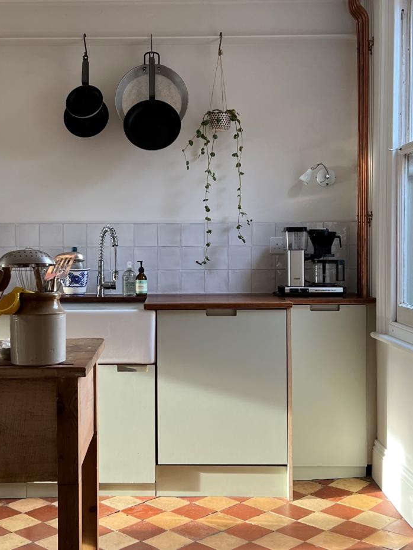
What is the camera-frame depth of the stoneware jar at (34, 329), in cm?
161.5
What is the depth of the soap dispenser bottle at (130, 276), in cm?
358.6
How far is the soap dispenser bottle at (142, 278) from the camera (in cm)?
350.8
